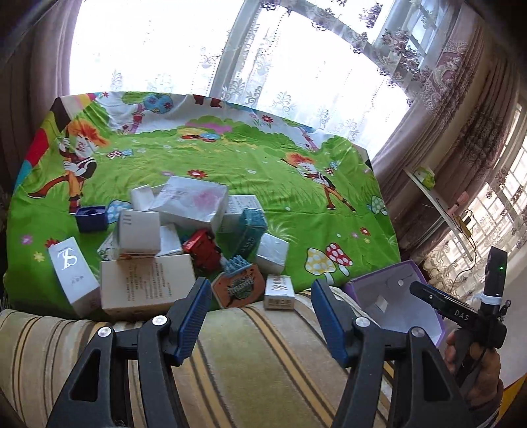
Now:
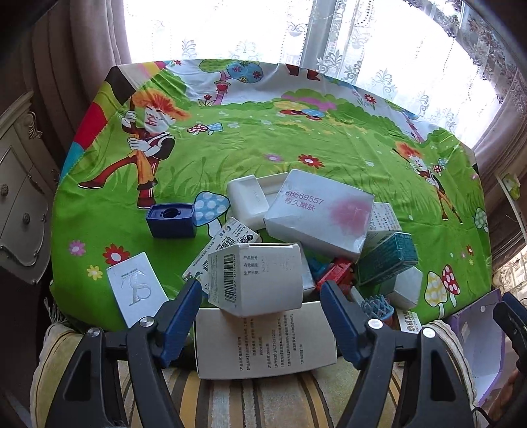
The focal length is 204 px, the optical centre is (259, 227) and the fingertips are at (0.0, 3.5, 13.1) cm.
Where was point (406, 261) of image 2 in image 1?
[253, 226]
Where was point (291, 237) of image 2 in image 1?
[167, 221]
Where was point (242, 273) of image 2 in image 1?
[121, 224]
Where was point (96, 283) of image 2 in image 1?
[40, 264]
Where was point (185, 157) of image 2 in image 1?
[104, 176]
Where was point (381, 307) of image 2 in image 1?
[237, 262]
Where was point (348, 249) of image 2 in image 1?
[201, 220]
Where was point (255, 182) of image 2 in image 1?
[149, 189]
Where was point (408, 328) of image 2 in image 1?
[274, 286]
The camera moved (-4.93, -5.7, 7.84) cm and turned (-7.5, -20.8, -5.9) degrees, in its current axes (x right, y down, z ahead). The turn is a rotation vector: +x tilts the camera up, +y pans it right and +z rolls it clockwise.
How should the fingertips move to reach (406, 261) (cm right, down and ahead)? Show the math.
In image 1: (253, 226)
Lens distortion: too large to triangulate
Depth by eye ≈ 14.0 cm
Right of the camera ≈ 12.7 cm
Down from the camera ≈ 2.9 cm
Offset = (right, down, depth) - fingertips = (12.7, 2.9, 14.0) - (0.0, 3.5, 13.1) = (12.7, -0.6, 0.9) cm
Would closing now pinch that exact spot? no
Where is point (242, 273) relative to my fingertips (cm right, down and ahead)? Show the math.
In image 1: (121, 224)
Lens distortion: large, but it mostly cancels out here
Corrected for the turn = (121, 224) rotated by (7.5, 20.8, 5.9) degrees = (212, 191)
Disparity in y = 191 - 273 = -82 px
Pixels from centre = 191 - 227 = -36 px
Depth = (focal length * move down - pixels from centre * move ahead) / disparity = (204 * (-5.7) - (-36) * 7.84) / (-82) = (-1162.8 - (-282.24)) / (-82) = -880.56 / (-82) = 10.7 cm
Right of the camera = (x - centre x) * depth / focal length = (242 - 259) * 10.7 / 204 = -0.9 cm
Down from the camera = (y - centre y) * depth / focal length = (273 - 227) * 10.7 / 204 = 2.4 cm
Offset = (right, down, depth) - fingertips = (-0.9, 2.4, 10.7) - (0.0, 3.5, 13.1) = (-0.9, -1.1, -2.4) cm
Would closing now pinch that exact spot? maybe
